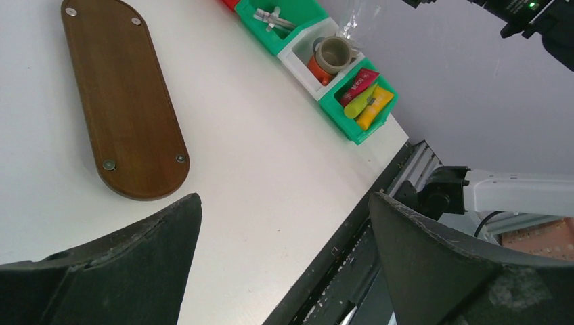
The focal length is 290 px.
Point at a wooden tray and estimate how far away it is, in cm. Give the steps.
Position in the image: (138, 145)
Opposite edges: (82, 106), (165, 86)
Span in the image = √((165 - 82)² + (106 - 86)²) = 85 px
Actual span ≈ 10.2 cm
Depth = focal length × actual span / span in the image = 290 × 10.2 / 85 = 34.8 cm
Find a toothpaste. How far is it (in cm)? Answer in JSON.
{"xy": [365, 77], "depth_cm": 64.6}
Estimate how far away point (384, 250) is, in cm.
12.7
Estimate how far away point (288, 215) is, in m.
0.452
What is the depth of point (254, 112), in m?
0.506
